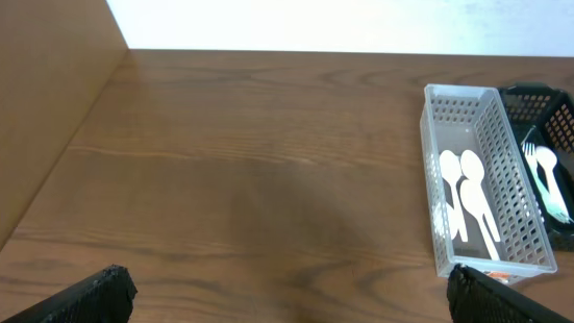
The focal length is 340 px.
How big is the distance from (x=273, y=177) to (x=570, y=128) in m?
0.52

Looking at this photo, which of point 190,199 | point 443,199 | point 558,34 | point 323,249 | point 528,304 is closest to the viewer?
point 528,304

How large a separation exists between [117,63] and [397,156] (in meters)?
0.72

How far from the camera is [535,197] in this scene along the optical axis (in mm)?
469

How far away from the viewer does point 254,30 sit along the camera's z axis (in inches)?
32.14

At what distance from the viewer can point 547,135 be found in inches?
24.74

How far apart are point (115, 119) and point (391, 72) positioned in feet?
2.07

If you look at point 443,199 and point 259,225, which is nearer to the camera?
point 443,199

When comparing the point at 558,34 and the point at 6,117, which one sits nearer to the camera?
the point at 6,117

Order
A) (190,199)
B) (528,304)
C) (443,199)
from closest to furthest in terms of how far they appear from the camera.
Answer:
(528,304)
(443,199)
(190,199)

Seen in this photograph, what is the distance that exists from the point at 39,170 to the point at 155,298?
13.90 inches

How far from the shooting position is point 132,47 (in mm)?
888

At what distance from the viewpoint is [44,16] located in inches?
24.16

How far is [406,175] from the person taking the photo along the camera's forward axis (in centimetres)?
60.9

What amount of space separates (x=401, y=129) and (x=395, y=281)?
1.014ft

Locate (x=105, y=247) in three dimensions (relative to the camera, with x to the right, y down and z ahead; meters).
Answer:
(-0.300, 0.142, 0.554)

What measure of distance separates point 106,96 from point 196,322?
574mm

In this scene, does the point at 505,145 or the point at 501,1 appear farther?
the point at 501,1

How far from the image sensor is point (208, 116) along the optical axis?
0.73m

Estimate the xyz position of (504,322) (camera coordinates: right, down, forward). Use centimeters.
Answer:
(4.7, 3.5, 7.2)

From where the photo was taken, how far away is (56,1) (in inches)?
25.16

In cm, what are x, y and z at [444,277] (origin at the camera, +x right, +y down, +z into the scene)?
(23.2, 17.2, 49.6)

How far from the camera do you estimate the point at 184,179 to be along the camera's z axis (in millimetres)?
630
